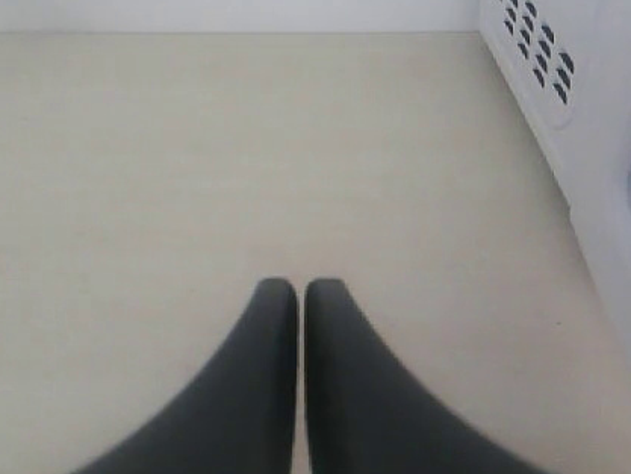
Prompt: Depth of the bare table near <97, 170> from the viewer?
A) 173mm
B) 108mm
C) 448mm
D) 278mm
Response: C

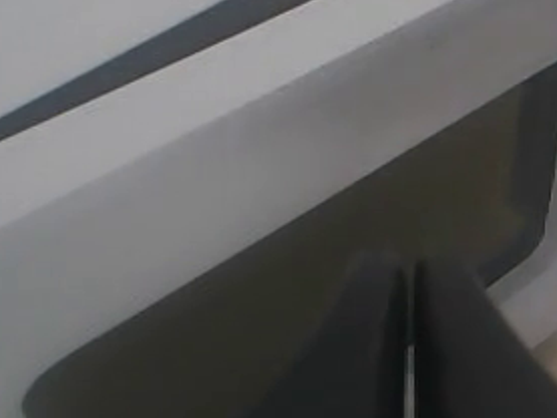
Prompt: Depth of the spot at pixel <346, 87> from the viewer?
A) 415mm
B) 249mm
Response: B

